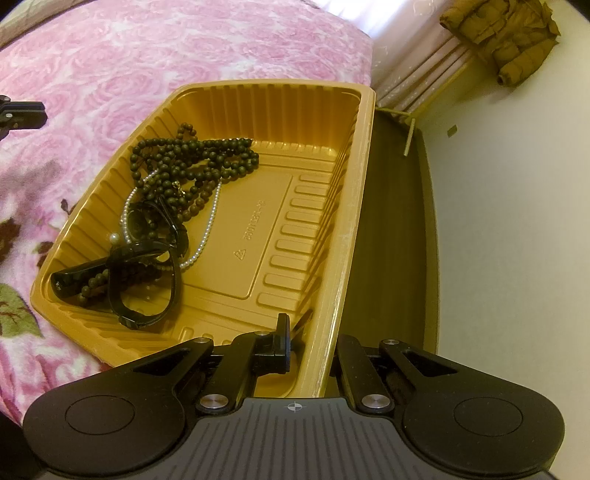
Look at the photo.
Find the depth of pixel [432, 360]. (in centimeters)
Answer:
7.2 cm
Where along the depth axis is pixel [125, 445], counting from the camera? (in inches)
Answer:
1.4 in
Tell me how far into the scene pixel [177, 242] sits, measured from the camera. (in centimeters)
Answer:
20.6 cm
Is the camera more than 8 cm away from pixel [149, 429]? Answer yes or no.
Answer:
No
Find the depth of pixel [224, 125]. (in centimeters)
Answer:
27.0 cm
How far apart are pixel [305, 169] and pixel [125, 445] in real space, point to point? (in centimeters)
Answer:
25.2 cm
